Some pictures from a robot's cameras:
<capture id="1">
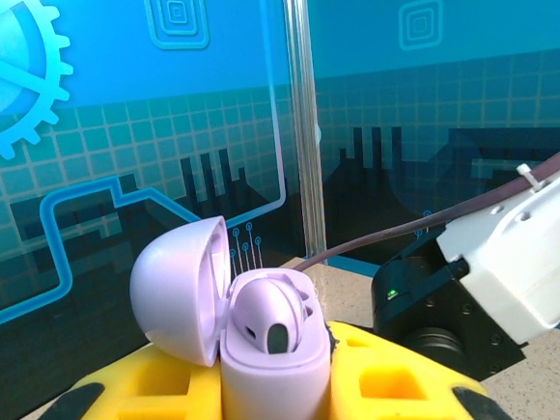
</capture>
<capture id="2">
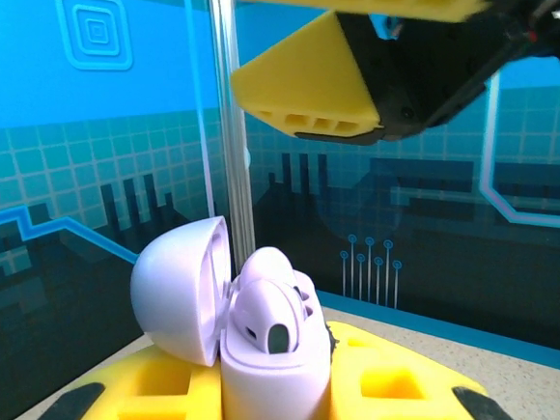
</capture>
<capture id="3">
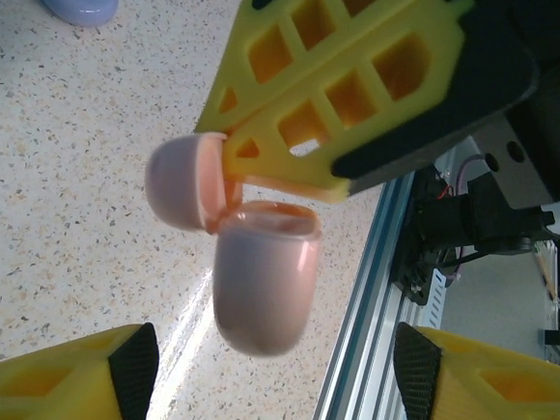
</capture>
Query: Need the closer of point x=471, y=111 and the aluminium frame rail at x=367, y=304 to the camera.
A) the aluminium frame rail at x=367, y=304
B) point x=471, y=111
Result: B
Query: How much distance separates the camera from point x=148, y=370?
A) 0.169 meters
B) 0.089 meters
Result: B
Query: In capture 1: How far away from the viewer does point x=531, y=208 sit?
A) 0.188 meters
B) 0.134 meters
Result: A
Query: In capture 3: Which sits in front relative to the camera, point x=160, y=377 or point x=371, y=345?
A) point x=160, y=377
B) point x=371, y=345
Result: A
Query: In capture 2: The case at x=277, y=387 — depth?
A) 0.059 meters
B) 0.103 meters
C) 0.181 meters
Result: A
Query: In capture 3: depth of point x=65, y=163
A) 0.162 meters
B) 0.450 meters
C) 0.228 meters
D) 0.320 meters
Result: C
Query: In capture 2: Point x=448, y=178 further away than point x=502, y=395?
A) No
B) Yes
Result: B
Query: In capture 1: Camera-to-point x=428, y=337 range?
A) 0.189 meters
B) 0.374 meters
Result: A
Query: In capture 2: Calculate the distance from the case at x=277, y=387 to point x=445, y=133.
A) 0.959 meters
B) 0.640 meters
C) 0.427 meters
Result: B
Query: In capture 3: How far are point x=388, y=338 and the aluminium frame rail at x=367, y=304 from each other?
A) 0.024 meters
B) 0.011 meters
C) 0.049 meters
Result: C
